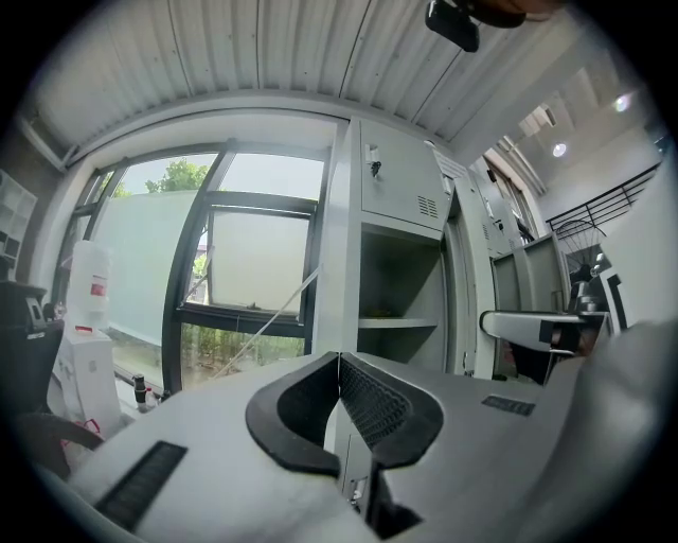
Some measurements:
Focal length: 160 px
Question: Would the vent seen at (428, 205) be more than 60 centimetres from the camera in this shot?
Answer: nope

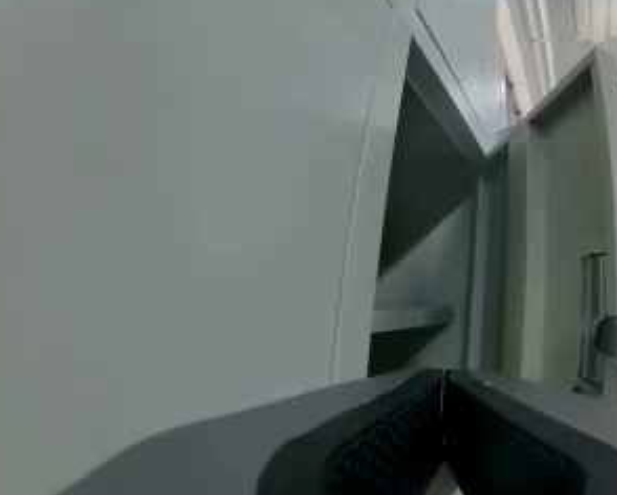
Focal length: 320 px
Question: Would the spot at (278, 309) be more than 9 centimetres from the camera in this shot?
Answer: yep

